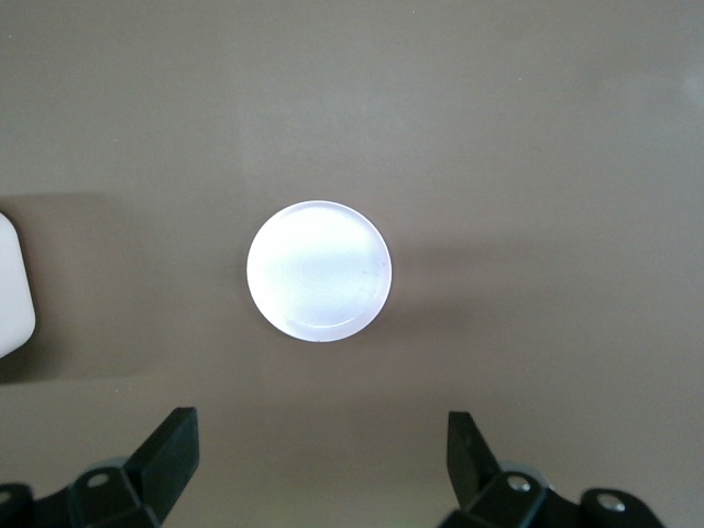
| the pink plate at (318, 272) breadth (mm) | 187 |
| the pink plate at (318, 272) depth value (mm) | 560 |
